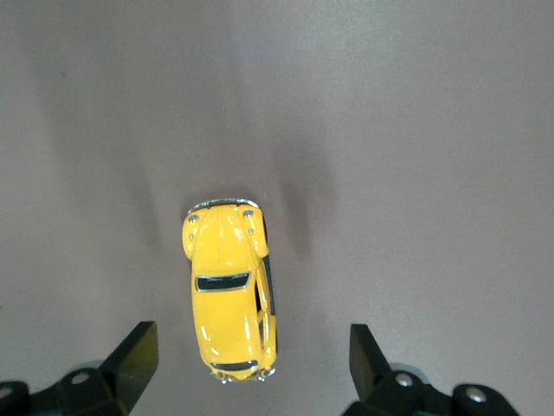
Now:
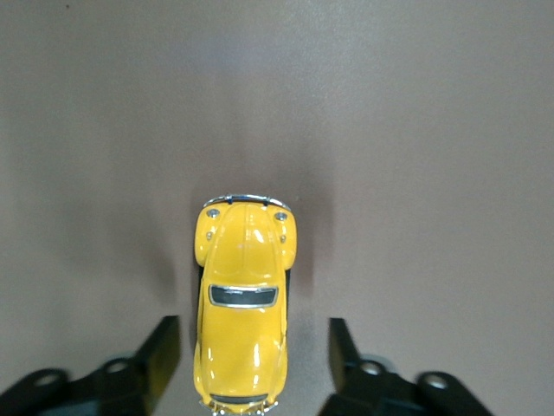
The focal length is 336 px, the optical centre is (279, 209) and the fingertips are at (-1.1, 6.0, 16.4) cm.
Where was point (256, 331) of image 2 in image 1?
[236, 309]
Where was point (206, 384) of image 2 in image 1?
[207, 355]
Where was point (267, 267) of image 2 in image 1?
[239, 257]
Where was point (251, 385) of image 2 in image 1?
[245, 354]
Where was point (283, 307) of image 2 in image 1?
[259, 288]
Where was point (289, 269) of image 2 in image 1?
[266, 257]
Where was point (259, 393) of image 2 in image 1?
[249, 360]
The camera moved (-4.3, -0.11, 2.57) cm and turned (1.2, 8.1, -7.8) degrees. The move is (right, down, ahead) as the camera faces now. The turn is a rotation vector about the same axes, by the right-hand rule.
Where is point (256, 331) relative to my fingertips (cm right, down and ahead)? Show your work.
Same point in image 1: (236, 309)
Lens distortion: small
Corrected for the turn = (236, 309) rotated by (-1.2, -8.1, 7.8) degrees = (172, 310)
Disparity in x = 172 - 256 = -84 px
Pixels from centre = 172 - 279 = -107 px
Depth = (focal length * move right - pixels from centre * move ahead) / disparity = (336 * (-4.3) - (-107) * 2.57) / (-84) = (-1444.8 - (-274.99)) / (-84) = -1169.81 / (-84) = 13.9 cm
Right of the camera = (x - centre x) * depth / focal length = (256 - 279) * 13.9 / 336 = -1.0 cm
Down from the camera = (y - centre y) * depth / focal length = (331 - 209) * 13.9 / 336 = 5.0 cm
From the fingertips = (right, down, depth) - fingertips = (-1.0, 5.0, 13.9) - (-1.1, 6.0, 16.4) = (0.1, -1.0, -2.5) cm
Would the fingertips close on that exact spot? maybe
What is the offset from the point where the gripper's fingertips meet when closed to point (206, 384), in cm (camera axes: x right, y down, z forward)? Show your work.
Same point in image 1: (207, 355)
Lens distortion: small
Corrected for the turn = (207, 355) rotated by (-1.2, -8.1, 7.8) degrees = (133, 355)
Disparity in x = 133 - 206 = -73 px
Pixels from centre = 133 - 279 = -146 px
Depth = (focal length * move right - pixels from centre * move ahead) / disparity = (336 * (-4.3) - (-146) * 2.57) / (-73) = (-1444.8 - (-375.22)) / (-73) = -1069.58 / (-73) = 14.7 cm
Right of the camera = (x - centre x) * depth / focal length = (206 - 279) * 14.7 / 336 = -3.2 cm
Down from the camera = (y - centre y) * depth / focal length = (384 - 209) * 14.7 / 336 = 7.7 cm
From the fingertips = (right, down, depth) - fingertips = (-3.2, 7.7, 14.7) - (-1.1, 6.0, 16.4) = (-2.1, 1.7, -1.7) cm
Would the fingertips close on that exact spot? maybe
